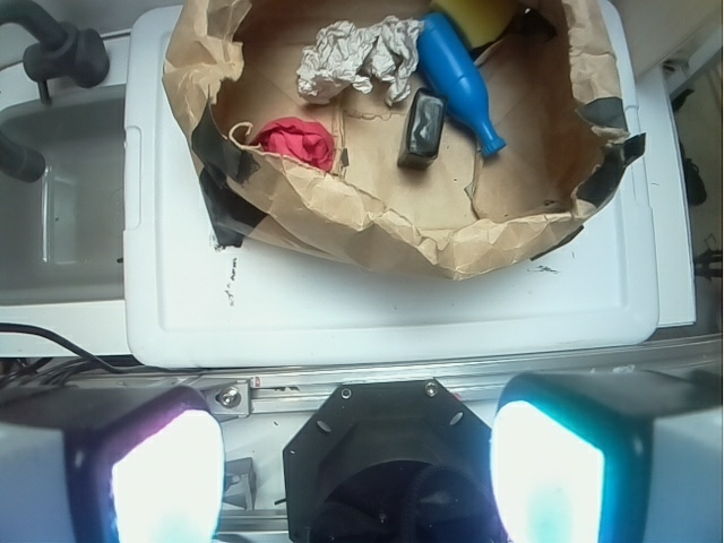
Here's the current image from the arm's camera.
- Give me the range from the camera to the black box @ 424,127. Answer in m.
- Looks like 0.250 meters.
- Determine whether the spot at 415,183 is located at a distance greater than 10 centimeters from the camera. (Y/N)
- Y
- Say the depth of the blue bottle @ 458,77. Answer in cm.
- The blue bottle @ 458,77 sits about 26.2 centimeters away.
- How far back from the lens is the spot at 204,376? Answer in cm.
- Somewhere near 27.5 centimeters.
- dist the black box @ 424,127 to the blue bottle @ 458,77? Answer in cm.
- 5.2 centimeters or so.
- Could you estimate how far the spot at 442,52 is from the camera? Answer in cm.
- I'd say 26.2 centimeters.
